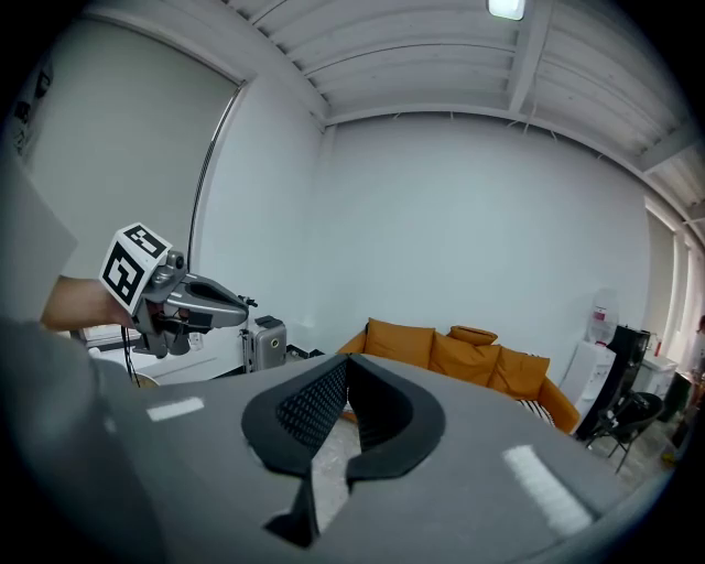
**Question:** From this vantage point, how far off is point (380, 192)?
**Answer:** 1.43 m.

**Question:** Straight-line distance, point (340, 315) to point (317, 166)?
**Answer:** 1.67 m.

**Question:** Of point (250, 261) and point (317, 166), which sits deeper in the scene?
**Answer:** Point (317, 166).

